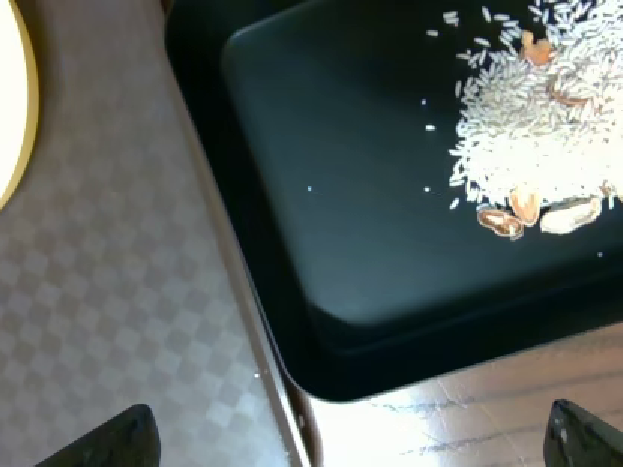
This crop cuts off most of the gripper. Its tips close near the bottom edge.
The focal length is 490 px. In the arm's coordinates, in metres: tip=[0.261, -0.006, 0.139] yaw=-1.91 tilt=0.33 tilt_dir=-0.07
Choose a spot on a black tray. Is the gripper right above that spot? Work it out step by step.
Black tray: at (404, 298)
Where the gripper would land: (371, 306)
Error right in the image ≈ 0.016 m
Error up in the image ≈ 0.005 m
Image right, in the arm's axes = (cos(yaw), sin(yaw)) = (cos(-1.91), sin(-1.91)) = (-0.333, -0.943)
Image up, in the arm's axes = (-sin(yaw), cos(yaw)) = (0.943, -0.333)
Move = error right × image right + error up × image up = 0.016 × (-0.333, -0.943) + 0.005 × (0.943, -0.333) = (-0.001, -0.017) m
Goal = tip + move = (0.261, -0.006) + (-0.001, -0.017) = (0.260, -0.023) m
Length of the move = √((-0.001)² + (-0.017)²) = 0.017 m
Lined up (within 0.02 m)? 0.017 < 0.02, so yes
